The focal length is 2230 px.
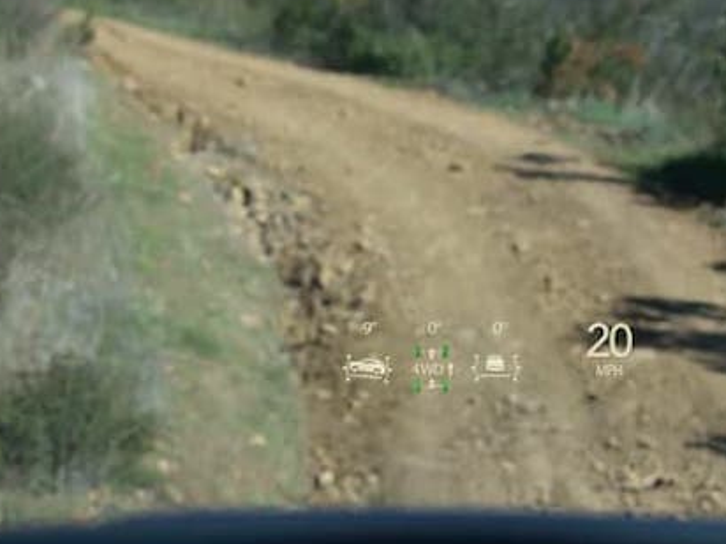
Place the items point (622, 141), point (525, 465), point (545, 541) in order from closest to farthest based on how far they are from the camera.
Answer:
point (545, 541), point (525, 465), point (622, 141)

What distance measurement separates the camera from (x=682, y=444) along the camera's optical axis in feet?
35.9

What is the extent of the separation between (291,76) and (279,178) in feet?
21.7

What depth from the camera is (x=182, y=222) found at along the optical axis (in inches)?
579

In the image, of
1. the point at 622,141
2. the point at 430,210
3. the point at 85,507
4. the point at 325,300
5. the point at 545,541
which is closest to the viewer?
the point at 545,541

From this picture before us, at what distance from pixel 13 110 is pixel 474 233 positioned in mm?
3868

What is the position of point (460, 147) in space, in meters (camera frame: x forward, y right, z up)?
(18.97, 0.83, 1.06)

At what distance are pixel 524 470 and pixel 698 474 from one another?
838 millimetres

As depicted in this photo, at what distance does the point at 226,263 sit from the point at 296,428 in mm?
3339

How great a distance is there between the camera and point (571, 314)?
13409mm

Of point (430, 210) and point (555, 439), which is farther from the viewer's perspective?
point (430, 210)

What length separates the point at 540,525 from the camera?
1361mm

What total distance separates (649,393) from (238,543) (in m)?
10.7

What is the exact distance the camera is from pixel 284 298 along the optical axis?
44.3ft

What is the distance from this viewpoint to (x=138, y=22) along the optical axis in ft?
92.4

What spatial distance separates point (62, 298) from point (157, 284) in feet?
5.48

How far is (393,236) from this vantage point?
14966 mm

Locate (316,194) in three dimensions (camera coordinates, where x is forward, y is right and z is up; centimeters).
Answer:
(1618, -34, 56)

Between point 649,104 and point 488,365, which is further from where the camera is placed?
point 649,104

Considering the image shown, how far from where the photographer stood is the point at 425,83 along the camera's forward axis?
2363 centimetres

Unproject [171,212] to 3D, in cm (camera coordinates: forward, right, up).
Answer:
(1483, -126, 40)

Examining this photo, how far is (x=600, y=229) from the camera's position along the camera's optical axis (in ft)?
52.3

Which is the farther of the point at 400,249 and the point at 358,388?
the point at 400,249
